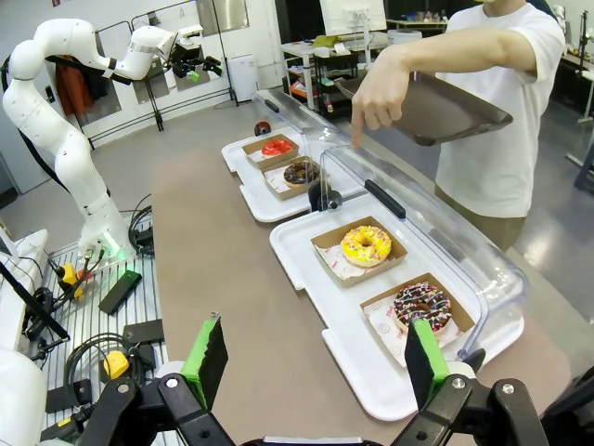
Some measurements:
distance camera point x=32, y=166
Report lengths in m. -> 3.29 m or so.
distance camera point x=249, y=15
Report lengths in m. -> 3.61 m or so.
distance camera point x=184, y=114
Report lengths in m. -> 4.10 m or so.
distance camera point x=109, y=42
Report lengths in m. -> 3.14 m or so.
